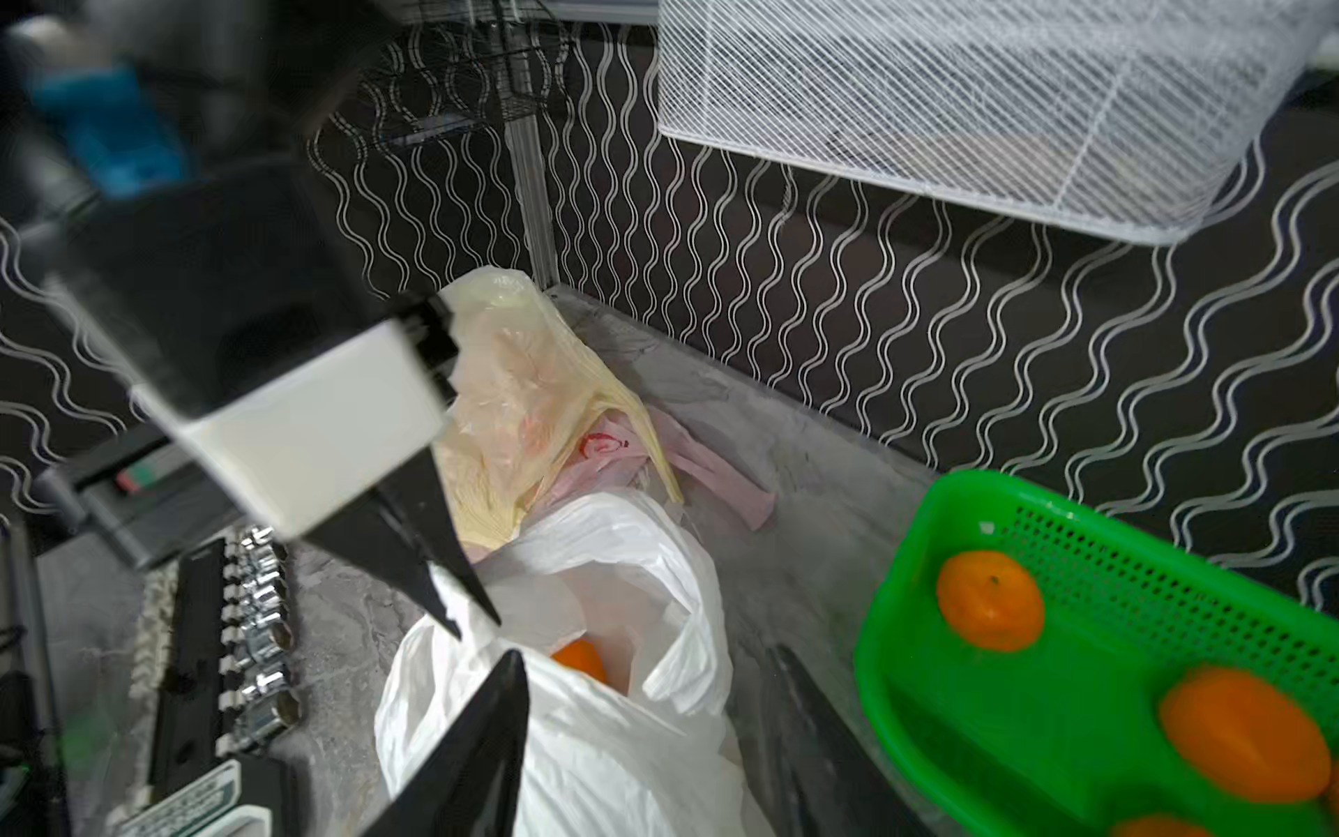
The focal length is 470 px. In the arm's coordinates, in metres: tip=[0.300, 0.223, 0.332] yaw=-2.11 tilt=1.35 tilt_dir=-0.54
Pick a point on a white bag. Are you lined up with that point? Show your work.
White bag: pixel (607, 762)
Spot straight below the gripper: (647, 792)
Gap right in the image ≈ -0.013 m
Gap up in the image ≈ 0.006 m
Image right, in the arm's axes = (cos(yaw), sin(yaw)) = (cos(-2.11), sin(-2.11)) = (-0.513, -0.858)
Image up, in the arm's axes = (-sin(yaw), cos(yaw)) = (0.858, -0.513)
Move = gap right × image right + gap up × image up = -0.013 × (-0.513, -0.858) + 0.006 × (0.858, -0.513) = (0.012, 0.008) m
New position = tip + move = (0.300, 0.223) + (0.012, 0.008) = (0.312, 0.231) m
Distance to move = √(0.012² + 0.008²) = 0.014 m
Lined up (within 0.02 m)? 0.014 < 0.02, so yes
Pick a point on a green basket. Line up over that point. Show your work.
Green basket: pixel (1025, 736)
Spot straight below the gripper: (647, 792)
Gap right in the image ≈ 0.291 m
Gap up in the image ≈ 0.092 m
Image right, in the arm's axes = (cos(yaw), sin(yaw)) = (cos(-2.11), sin(-2.11)) = (-0.513, -0.858)
Image up, in the arm's axes = (-sin(yaw), cos(yaw)) = (0.858, -0.513)
Move = gap right × image right + gap up × image up = 0.291 × (-0.513, -0.858) + 0.092 × (0.858, -0.513) = (-0.070, -0.297) m
New position = tip + move = (0.300, 0.223) + (-0.070, -0.297) = (0.230, -0.074) m
Distance to move = √((-0.070)² + (-0.297)²) = 0.305 m
Already lined up (within 0.02 m)? 0.305 ≥ 0.02, so no
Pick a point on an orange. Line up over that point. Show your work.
Orange: pixel (992, 605)
Spot straight below the gripper: (647, 792)
Gap right in the image ≈ 0.282 m
Gap up in the image ≈ 0.163 m
Image right, in the arm's axes = (cos(yaw), sin(yaw)) = (cos(-2.11), sin(-2.11)) = (-0.513, -0.858)
Image up, in the arm's axes = (-sin(yaw), cos(yaw)) = (0.858, -0.513)
Move = gap right × image right + gap up × image up = 0.282 × (-0.513, -0.858) + 0.163 × (0.858, -0.513) = (-0.005, -0.326) m
New position = tip + move = (0.300, 0.223) + (-0.005, -0.326) = (0.295, -0.103) m
Distance to move = √((-0.005)² + (-0.326)²) = 0.326 m
Already lined up (within 0.02 m)? 0.326 ≥ 0.02, so no
